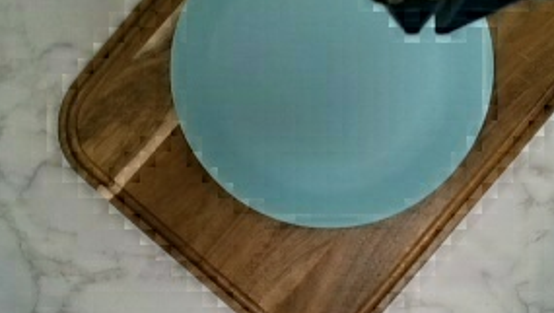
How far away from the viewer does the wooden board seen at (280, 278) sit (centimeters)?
48.1
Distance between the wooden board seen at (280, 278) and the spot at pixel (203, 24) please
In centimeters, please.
21.4
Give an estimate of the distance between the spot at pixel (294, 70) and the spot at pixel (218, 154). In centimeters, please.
9.1
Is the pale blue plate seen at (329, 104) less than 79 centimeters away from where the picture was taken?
Yes.
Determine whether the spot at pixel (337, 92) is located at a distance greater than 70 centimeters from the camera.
No.
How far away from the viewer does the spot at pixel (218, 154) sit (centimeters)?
47.5
